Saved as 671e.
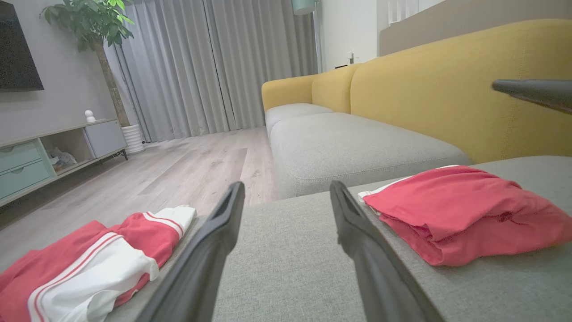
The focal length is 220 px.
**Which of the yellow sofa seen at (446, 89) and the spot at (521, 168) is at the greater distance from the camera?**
The yellow sofa seen at (446, 89)

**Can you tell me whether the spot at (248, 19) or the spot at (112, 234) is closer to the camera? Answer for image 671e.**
The spot at (112, 234)

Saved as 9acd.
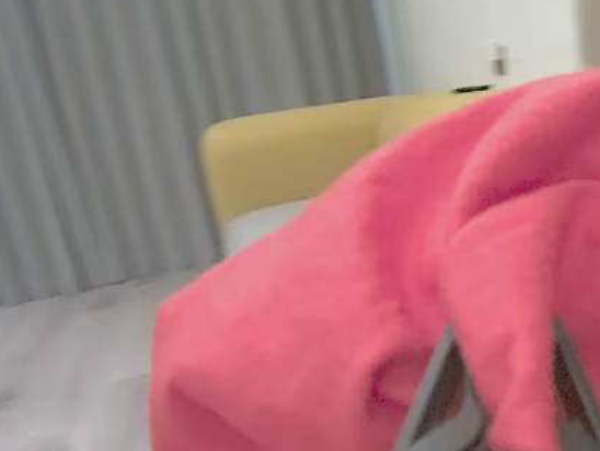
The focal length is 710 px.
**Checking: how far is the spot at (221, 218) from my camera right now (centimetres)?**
About 280.0 cm

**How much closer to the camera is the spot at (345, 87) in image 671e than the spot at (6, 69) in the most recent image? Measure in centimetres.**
175.0 cm

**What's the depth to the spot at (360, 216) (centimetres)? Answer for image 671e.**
About 8.2 cm

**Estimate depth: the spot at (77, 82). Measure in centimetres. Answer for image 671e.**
About 231.2 cm

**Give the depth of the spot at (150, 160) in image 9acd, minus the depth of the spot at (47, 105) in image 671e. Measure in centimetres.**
154.6 cm

